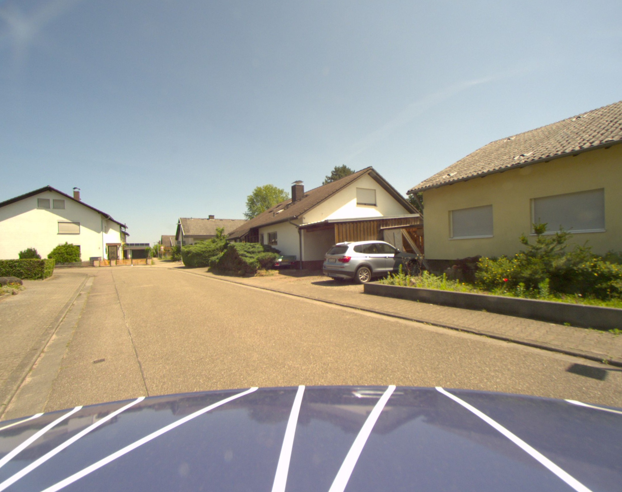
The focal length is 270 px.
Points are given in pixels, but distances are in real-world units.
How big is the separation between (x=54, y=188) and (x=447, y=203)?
131 feet

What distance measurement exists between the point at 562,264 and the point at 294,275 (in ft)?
37.0

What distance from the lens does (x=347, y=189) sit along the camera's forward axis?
18.3 meters

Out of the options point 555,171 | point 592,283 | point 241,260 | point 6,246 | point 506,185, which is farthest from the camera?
point 6,246

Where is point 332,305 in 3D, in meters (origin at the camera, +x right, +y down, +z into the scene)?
(0.60, 1.71, 7.59)

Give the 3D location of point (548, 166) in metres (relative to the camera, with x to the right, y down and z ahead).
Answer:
(7.43, -2.48, 8.74)

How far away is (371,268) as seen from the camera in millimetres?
10503

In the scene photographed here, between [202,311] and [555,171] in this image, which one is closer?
[202,311]

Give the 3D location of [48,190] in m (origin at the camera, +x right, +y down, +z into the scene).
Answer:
(-30.38, -6.41, 29.95)

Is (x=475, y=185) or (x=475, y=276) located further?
(x=475, y=185)

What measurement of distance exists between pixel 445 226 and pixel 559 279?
17.2 ft

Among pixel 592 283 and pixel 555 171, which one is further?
pixel 555 171

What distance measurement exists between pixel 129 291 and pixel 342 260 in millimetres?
9346

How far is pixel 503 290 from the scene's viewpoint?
7258 mm

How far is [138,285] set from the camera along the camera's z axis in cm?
1332

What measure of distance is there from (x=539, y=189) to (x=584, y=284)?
12.1ft

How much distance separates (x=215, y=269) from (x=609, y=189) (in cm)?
1979

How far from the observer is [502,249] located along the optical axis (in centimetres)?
982

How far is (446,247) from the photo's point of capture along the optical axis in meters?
11.6

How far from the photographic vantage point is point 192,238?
42.0m

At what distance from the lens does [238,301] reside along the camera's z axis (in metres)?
8.58

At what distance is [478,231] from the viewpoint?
420 inches

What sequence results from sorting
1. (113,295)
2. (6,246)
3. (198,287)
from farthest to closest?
(6,246) → (198,287) → (113,295)
